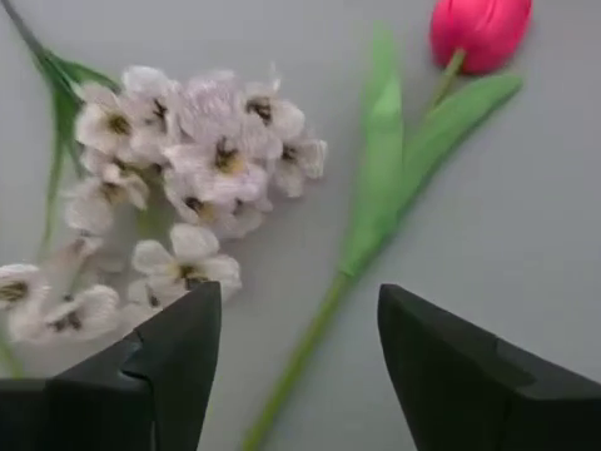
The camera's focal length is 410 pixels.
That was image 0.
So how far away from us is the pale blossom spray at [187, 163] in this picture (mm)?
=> I'd say 128 millimetres.
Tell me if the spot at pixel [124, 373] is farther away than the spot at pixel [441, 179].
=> nope
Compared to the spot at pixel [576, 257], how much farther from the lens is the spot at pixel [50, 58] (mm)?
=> Depth difference is 83 millimetres.
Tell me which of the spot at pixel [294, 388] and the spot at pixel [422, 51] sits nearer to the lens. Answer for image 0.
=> Going with the spot at pixel [294, 388].
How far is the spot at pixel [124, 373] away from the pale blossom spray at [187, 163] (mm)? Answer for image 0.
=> Approximately 84 millimetres.
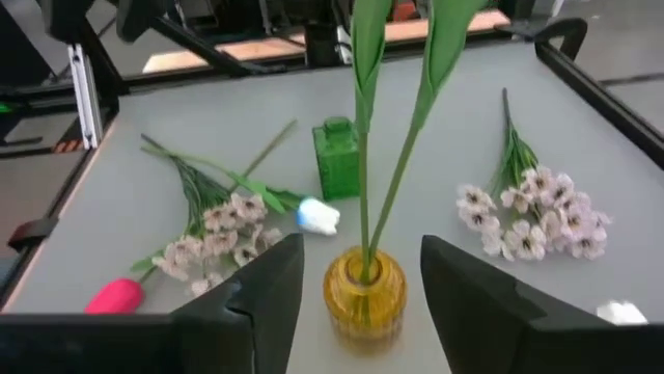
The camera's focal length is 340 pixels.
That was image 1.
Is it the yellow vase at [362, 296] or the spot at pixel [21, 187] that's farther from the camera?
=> The spot at pixel [21, 187] is further away.
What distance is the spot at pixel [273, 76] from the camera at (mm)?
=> It's 567 millimetres away.
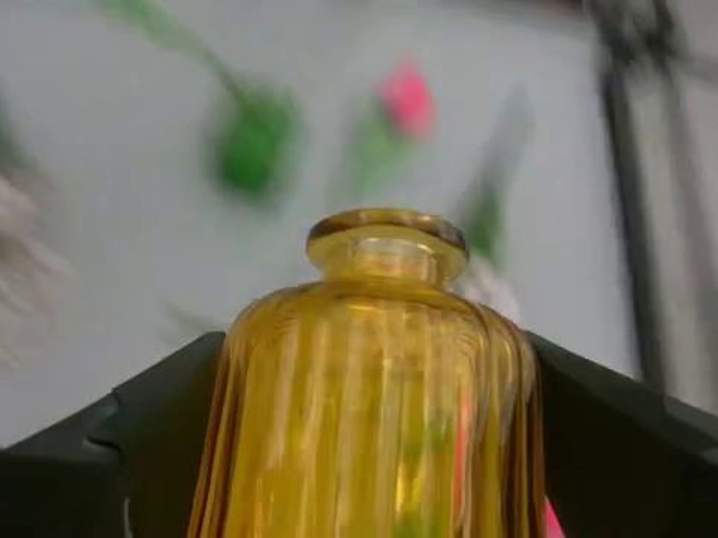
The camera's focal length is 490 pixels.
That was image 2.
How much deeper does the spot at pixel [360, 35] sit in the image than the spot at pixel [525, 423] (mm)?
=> Estimated 367 millimetres.
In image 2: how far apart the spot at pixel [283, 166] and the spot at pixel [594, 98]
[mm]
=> I get 345 millimetres.
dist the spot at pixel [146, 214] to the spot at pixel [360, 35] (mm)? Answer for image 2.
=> roughly 259 millimetres
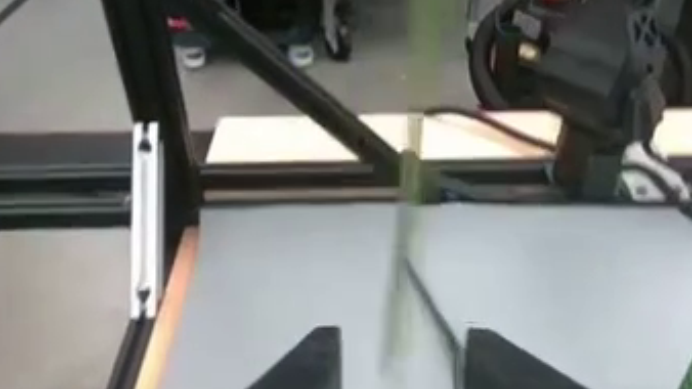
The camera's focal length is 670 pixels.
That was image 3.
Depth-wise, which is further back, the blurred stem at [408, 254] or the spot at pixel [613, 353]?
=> The blurred stem at [408, 254] sits farther back.
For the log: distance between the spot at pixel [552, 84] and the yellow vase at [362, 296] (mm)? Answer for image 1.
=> Somewhere around 477 millimetres.
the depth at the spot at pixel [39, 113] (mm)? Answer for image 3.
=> Depth: 2431 millimetres.
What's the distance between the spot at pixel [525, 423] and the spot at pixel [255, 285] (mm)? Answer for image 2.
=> Straight line: 291 millimetres.
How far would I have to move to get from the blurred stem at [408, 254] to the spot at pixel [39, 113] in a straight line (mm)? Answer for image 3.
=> 2256 millimetres
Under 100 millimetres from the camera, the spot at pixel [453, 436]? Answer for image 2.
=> yep
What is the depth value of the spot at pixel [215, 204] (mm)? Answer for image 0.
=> The depth is 136 millimetres.
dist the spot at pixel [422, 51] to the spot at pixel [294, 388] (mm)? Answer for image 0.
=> It comes to 145 millimetres.
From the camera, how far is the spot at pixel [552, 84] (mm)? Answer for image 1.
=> It's about 499 millimetres away.
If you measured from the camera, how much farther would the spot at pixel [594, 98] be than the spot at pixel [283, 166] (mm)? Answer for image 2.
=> Something like 130 millimetres.
